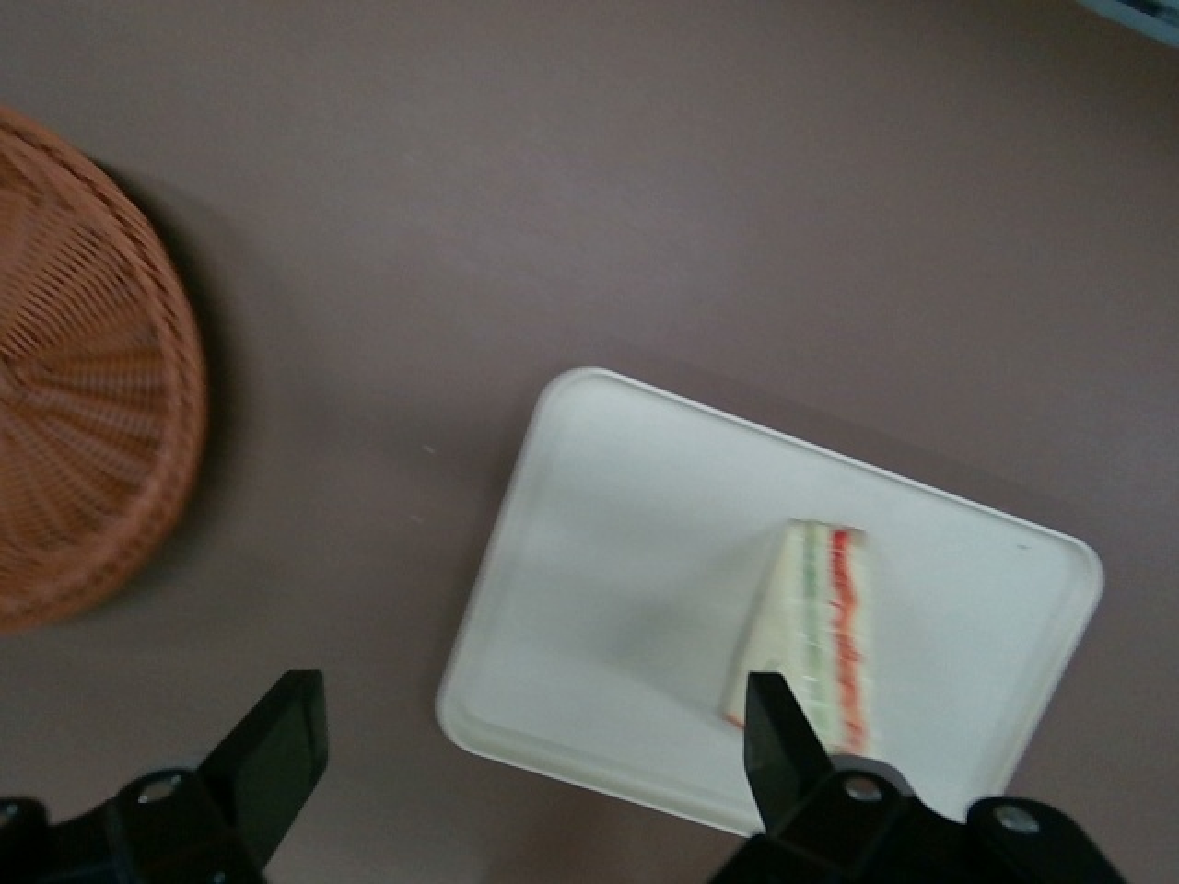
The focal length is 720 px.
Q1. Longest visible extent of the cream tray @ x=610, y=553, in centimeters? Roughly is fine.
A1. close to 39 cm

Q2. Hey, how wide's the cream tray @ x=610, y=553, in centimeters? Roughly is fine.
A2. I'd say 27 cm.

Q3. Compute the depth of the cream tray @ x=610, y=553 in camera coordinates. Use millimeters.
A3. It's roughly 456 mm from the lens.

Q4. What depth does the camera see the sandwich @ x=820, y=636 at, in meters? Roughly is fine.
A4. Maybe 0.41 m.

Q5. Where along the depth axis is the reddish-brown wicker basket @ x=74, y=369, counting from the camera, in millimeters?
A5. I'd say 420 mm.

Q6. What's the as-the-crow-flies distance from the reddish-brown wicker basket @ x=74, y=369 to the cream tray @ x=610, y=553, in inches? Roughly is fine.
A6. ~13 in

